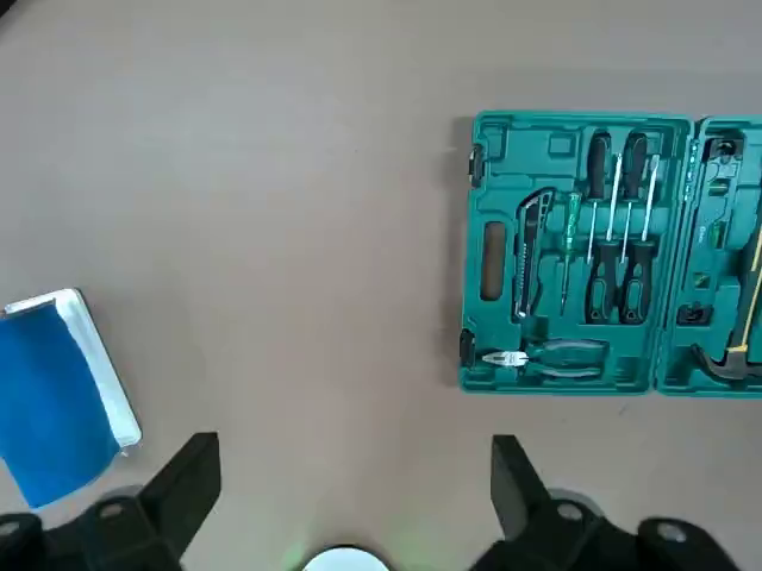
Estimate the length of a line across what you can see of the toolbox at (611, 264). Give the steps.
True span ≈ 35.4 cm
Edges: (609, 394), (615, 113)
Span in pixels = √((615 − 609)² + (394 − 113)²) = 281 px
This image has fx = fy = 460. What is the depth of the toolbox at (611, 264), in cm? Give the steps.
Depth = focal length × true span ÷ span in pixels = 460 × 35.4 ÷ 281 = 58.0 cm
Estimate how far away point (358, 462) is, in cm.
67.3
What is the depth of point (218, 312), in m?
0.624
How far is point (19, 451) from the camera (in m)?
0.531
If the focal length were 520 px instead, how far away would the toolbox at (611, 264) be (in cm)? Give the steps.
Depth = focal length × true span ÷ span in pixels = 520 × 35.4 ÷ 281 = 65.5 cm
